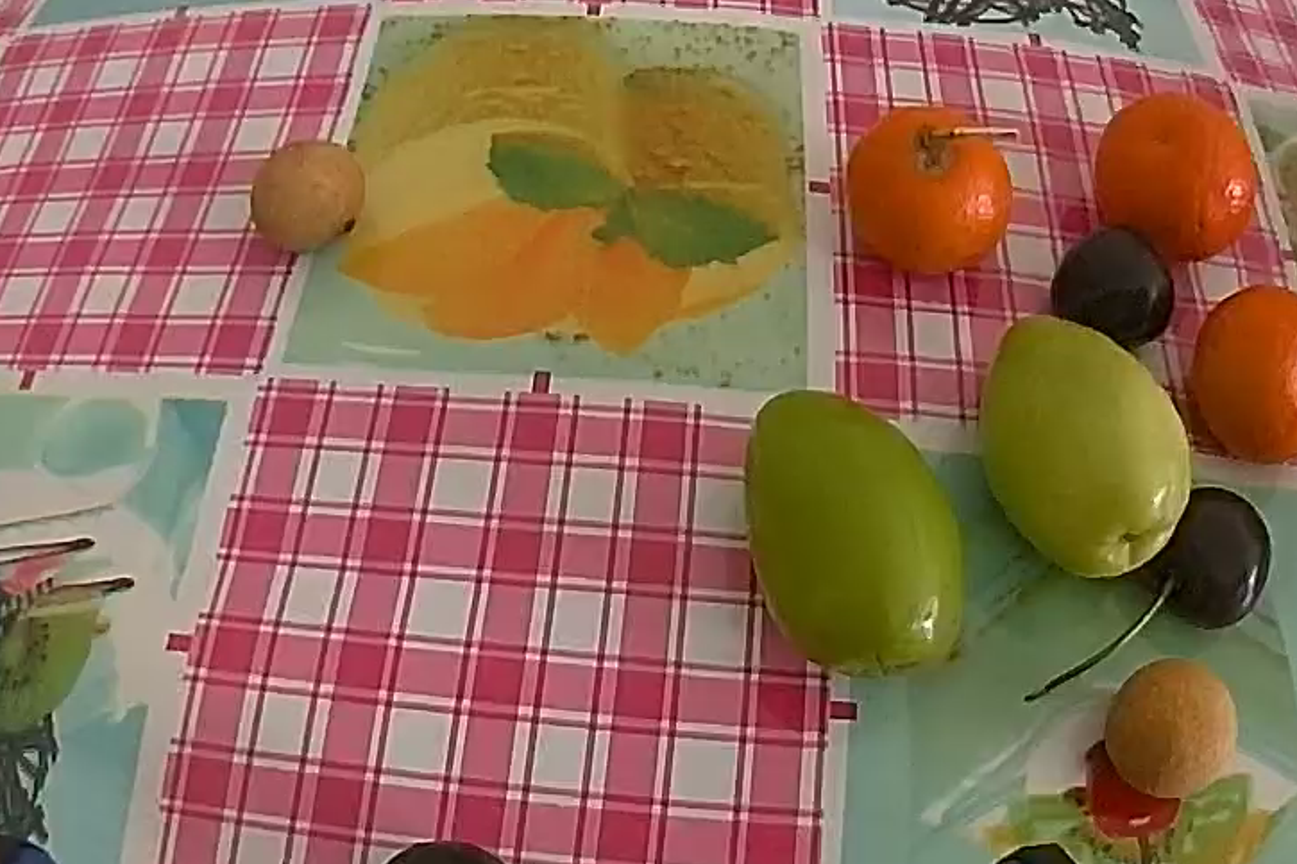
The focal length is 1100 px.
[request] Turn this picture upside down. Is the dark fruit at x=1113, y=285 then on the right or left of the small brown fruit at x=308, y=195?
[reply] left
[request] Would taping a card over the right half of the image leave the dark fruit at x=1113, y=285 mostly uncovered?
[reply] no
[request] If x were measured rightward from the left edge, which of the small brown fruit at x=308, y=195 and the image centre would have the higher x, the object or the centre?
[reply] the centre
